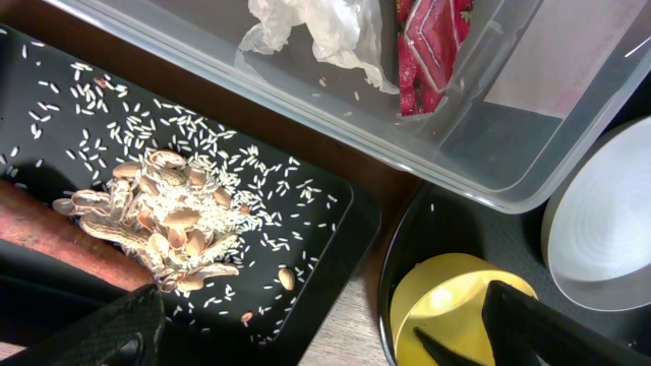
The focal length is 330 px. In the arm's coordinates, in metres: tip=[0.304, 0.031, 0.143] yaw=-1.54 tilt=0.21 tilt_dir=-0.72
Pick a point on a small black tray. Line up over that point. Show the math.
Small black tray: pixel (341, 229)
Where the gripper would land: (295, 168)
Gap right in the picture ≈ 0.035 m
Gap up in the picture ≈ -0.050 m
Picture right, in the arm's axes = (cos(yaw), sin(yaw)) = (cos(-1.54), sin(-1.54)) = (0.031, -1.000)
Picture up, in the arm's axes = (-sin(yaw), cos(yaw)) = (1.000, 0.031)
Move = gap right · picture right + gap up · picture up = 0.035 · (0.031, -1.000) + (-0.050) · (1.000, 0.031) = (-0.049, -0.037) m
Target = tip + move = (0.304, 0.031) + (-0.049, -0.037) = (0.255, -0.006) m
Distance to move = √((-0.049)² + (-0.037)²) = 0.061 m
Lined up already (within 0.02 m)? 0.061 ≥ 0.02, so no
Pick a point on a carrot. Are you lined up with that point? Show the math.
Carrot: pixel (51, 234)
Where the gripper would land: (295, 168)
Gap right in the picture ≈ -0.157 m
Gap up in the picture ≈ -0.035 m
Picture right, in the arm's axes = (cos(yaw), sin(yaw)) = (cos(-1.54), sin(-1.54)) = (0.031, -1.000)
Picture up, in the arm's axes = (-sin(yaw), cos(yaw)) = (1.000, 0.031)
Move = gap right · picture right + gap up · picture up = -0.157 · (0.031, -1.000) + (-0.035) · (1.000, 0.031) = (-0.040, 0.156) m
Target = tip + move = (0.304, 0.031) + (-0.040, 0.156) = (0.264, 0.187) m
Distance to move = √((-0.040)² + 0.156²) = 0.161 m
Lined up (within 0.02 m)? 0.161 ≥ 0.02, so no
